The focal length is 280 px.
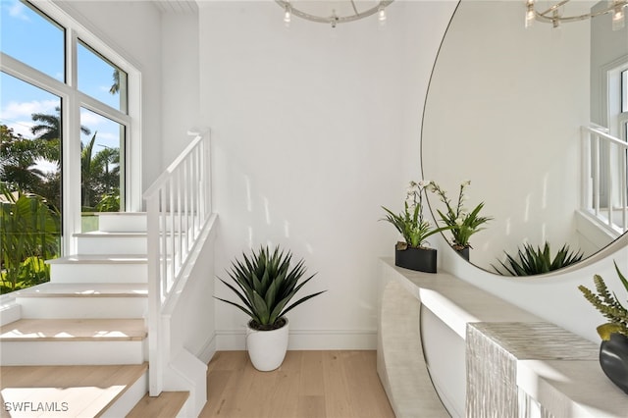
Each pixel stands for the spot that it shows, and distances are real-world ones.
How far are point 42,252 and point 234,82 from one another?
6.65 feet

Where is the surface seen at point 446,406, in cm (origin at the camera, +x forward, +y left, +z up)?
(157, -75, -111)

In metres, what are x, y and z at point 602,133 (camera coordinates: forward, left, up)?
(0.73, -0.76, 0.20)

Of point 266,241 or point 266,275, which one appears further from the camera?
point 266,241

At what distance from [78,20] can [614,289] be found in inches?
148

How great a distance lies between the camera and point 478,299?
1.15 m

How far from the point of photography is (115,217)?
2695mm

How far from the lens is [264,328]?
204 centimetres

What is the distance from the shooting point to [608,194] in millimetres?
727

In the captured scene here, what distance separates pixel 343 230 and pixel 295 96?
1.22 meters

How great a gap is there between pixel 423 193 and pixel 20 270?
295cm

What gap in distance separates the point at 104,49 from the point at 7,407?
2.99m

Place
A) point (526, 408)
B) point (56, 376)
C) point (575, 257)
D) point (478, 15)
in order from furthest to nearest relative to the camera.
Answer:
point (56, 376) → point (478, 15) → point (575, 257) → point (526, 408)

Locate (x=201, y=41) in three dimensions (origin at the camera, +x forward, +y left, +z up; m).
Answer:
(2.37, 0.95, 1.42)

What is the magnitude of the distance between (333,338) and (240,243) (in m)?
1.13

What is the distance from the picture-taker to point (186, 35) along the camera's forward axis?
11.1 feet

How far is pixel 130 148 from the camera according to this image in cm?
322

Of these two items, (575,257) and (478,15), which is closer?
(575,257)

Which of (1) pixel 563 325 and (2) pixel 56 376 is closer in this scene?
(1) pixel 563 325

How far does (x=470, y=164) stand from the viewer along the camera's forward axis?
1264 millimetres

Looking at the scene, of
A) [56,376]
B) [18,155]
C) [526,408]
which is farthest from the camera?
[18,155]

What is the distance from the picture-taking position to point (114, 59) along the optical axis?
9.61 ft

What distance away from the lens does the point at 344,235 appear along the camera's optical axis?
241 cm
